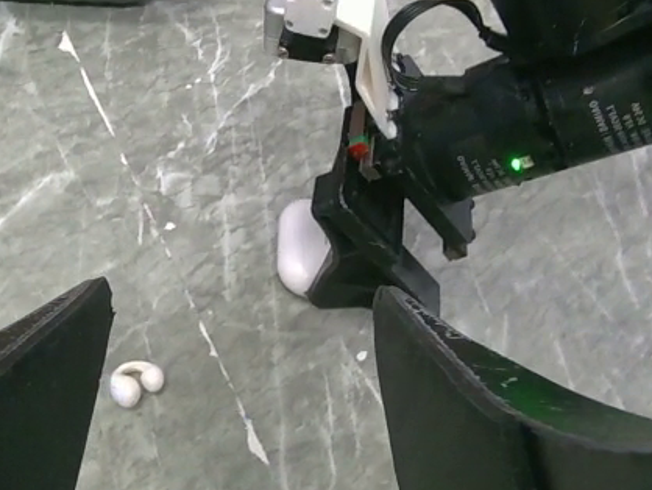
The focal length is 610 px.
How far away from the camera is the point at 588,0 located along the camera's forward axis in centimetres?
21.5

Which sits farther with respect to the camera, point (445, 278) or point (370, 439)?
point (445, 278)

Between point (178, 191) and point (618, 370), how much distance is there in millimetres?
330

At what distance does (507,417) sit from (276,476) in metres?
0.27

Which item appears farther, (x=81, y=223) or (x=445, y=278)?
(x=445, y=278)

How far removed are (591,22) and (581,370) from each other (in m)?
0.28

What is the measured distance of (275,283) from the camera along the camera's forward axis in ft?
1.25

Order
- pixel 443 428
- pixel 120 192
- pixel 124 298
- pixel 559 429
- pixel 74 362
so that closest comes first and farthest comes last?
pixel 559 429
pixel 443 428
pixel 74 362
pixel 124 298
pixel 120 192

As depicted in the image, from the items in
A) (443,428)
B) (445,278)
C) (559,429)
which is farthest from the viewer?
(445,278)

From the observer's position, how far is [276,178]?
1.389 ft

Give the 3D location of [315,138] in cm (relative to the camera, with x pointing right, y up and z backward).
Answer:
(-0.8, 8.0, -45.7)

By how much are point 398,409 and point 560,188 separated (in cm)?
45.3

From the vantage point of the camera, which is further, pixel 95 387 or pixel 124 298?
pixel 124 298

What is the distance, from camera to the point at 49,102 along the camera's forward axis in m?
0.39

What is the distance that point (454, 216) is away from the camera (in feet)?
0.99

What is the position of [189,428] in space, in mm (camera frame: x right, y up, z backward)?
(-72, -96, -319)

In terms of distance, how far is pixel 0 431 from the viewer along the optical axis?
0.286 feet

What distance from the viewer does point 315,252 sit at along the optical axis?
38.4 cm

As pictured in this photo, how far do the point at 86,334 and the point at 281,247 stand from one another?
260 mm

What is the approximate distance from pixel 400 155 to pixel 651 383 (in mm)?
303

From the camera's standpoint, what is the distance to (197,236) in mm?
378

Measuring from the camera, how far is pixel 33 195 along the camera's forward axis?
34.9 centimetres

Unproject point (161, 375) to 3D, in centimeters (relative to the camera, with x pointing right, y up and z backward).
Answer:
(-8.8, -6.9, -32.0)
